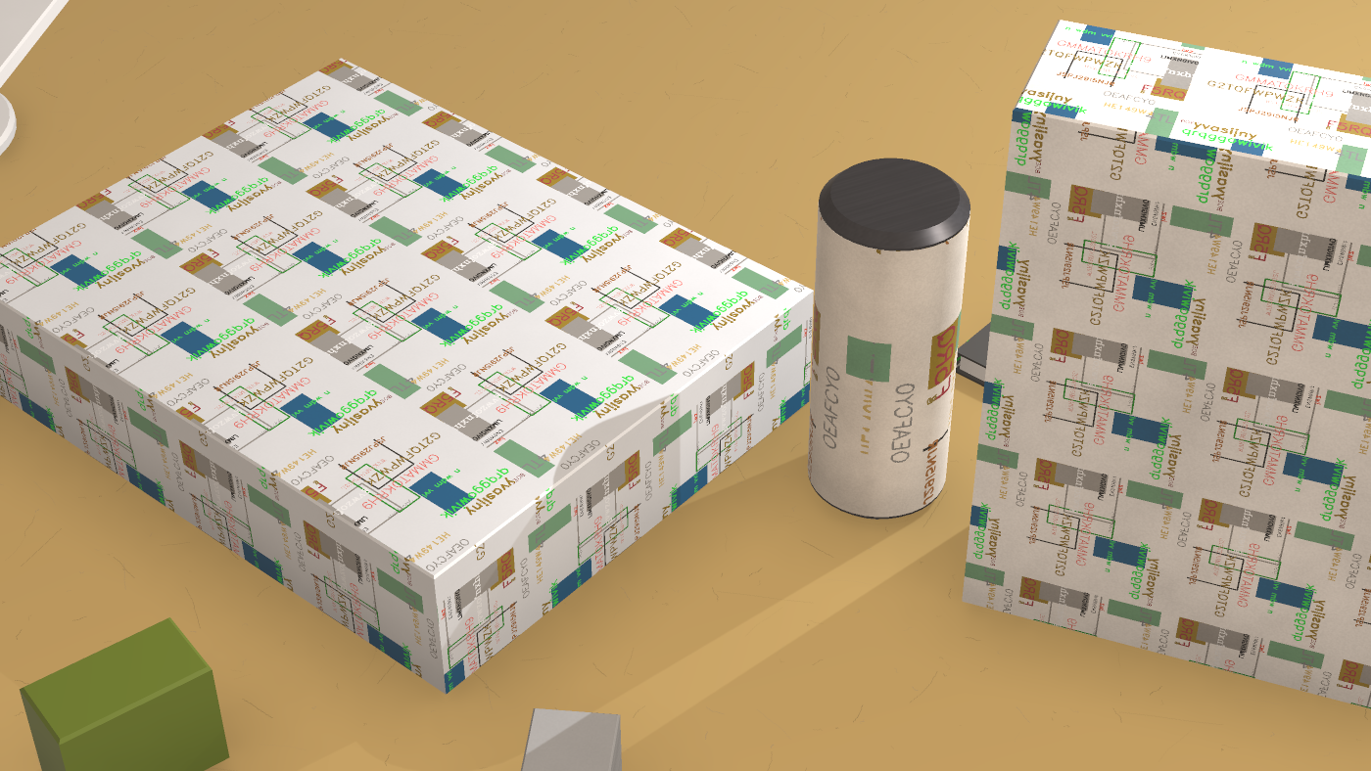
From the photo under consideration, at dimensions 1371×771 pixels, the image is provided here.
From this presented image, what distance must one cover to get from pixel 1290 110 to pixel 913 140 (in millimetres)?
378

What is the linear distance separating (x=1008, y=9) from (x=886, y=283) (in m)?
0.407

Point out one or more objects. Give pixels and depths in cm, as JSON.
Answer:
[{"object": "can", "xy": [885, 336], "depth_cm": 80.4}, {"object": "box", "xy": [398, 359], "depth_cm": 85.0}]

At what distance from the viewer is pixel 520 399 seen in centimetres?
83.2

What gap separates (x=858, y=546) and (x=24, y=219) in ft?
1.363

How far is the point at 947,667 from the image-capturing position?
2.649ft

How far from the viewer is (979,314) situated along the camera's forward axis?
96.3 centimetres

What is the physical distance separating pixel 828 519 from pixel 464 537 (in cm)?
15.8

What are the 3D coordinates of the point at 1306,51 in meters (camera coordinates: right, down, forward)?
(0.304, -0.164, 1.122)

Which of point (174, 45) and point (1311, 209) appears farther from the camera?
point (174, 45)

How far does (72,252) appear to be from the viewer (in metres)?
0.902

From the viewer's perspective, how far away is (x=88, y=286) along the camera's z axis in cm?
88.5

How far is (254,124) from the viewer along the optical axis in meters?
0.971

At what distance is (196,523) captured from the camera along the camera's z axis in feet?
2.828

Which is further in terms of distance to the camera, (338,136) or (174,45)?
(174,45)

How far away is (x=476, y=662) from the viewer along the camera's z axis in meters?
0.804

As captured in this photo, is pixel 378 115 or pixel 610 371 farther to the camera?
pixel 378 115

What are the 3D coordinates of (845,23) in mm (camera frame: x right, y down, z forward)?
(80, -181, 1144)
